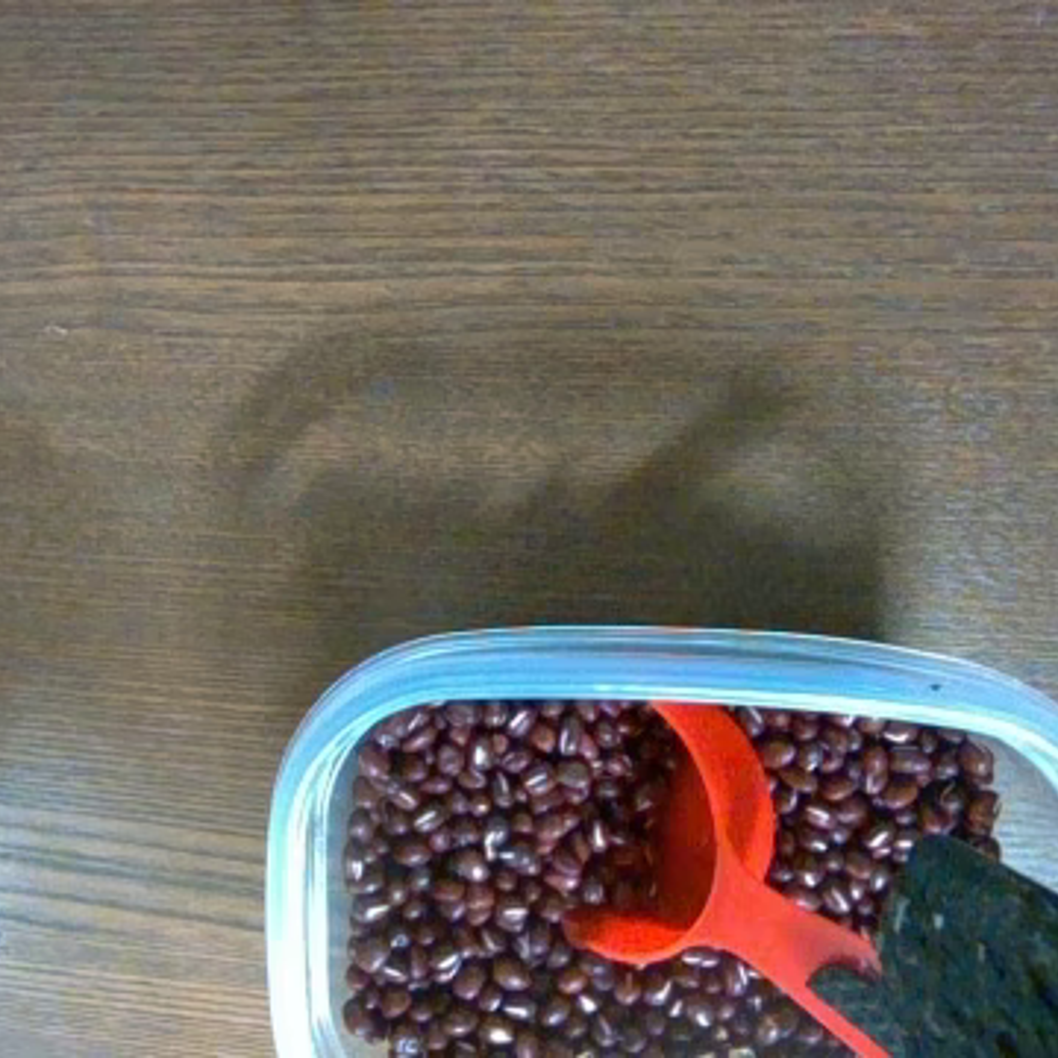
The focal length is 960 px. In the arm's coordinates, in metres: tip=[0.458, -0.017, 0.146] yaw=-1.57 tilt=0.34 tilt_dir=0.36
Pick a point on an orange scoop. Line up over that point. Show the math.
Orange scoop: at (718, 909)
Going straight down, the gripper lands at: (501, 669)
Offset right in the picture ≈ 0.041 m
Offset up in the picture ≈ -0.048 m
Picture right, in the arm's axes = (cos(yaw), sin(yaw)) = (cos(-1.57), sin(-1.57)) = (0.001, -1.000)
Picture up, in the arm's axes = (-sin(yaw), cos(yaw)) = (1.000, 0.001)
Move = offset right * picture right + offset up * picture up = 0.041 * (0.001, -1.000) + (-0.048) * (1.000, 0.001) = (-0.048, -0.041) m
Target = tip + move = (0.458, -0.017) + (-0.048, -0.041) = (0.410, -0.058) m
Length of the move = sqrt((-0.048)^2 + (-0.041)^2) = 0.063 m
Lined up before the move (within 0.02 m)? 0.063 >= 0.02, so no
